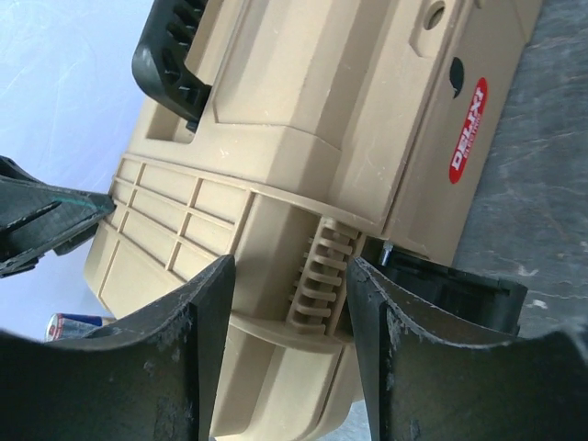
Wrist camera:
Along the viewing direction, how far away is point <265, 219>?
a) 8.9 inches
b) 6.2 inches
b) 6.2 inches
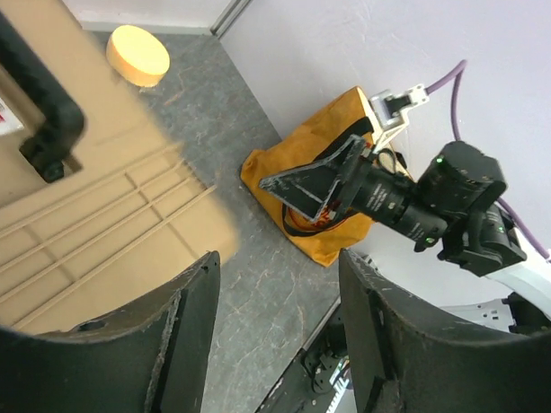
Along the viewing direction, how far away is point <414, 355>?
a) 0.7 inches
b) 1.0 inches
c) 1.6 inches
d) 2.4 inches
d) 2.4 inches
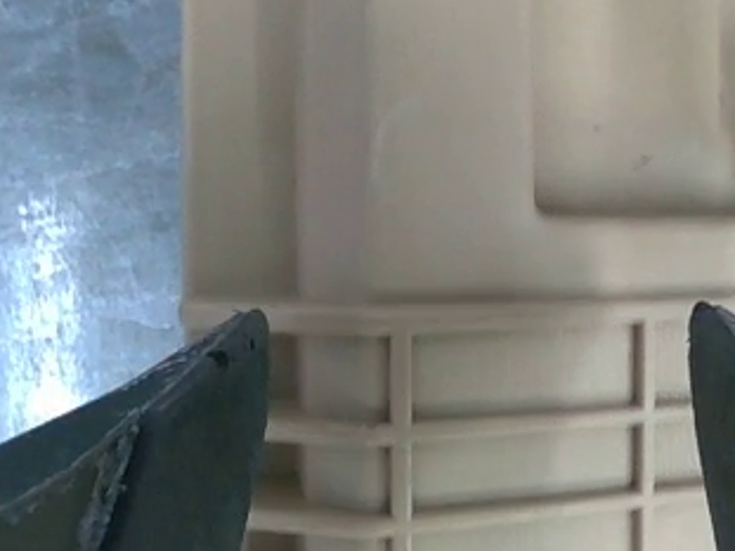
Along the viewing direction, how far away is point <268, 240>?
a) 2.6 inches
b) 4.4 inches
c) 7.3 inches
c) 7.3 inches
